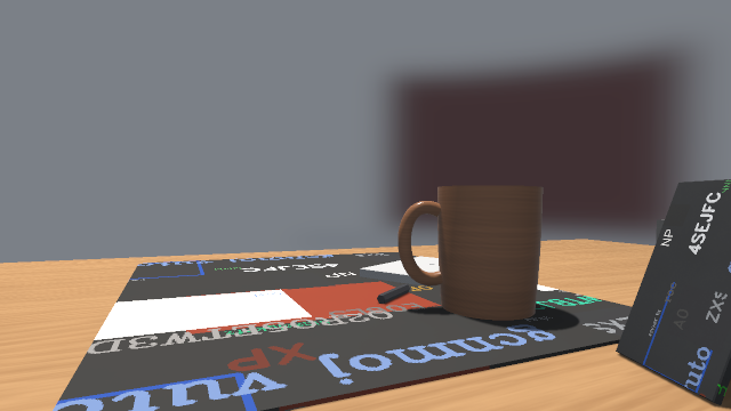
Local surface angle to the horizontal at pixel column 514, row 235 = 88°
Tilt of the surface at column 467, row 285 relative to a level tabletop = 86°
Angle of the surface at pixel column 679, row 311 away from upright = 21°
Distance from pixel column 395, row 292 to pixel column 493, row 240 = 0.097 m
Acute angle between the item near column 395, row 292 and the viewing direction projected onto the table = 29°
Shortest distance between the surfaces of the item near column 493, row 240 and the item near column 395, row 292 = 0.026 m
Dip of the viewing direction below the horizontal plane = 0°
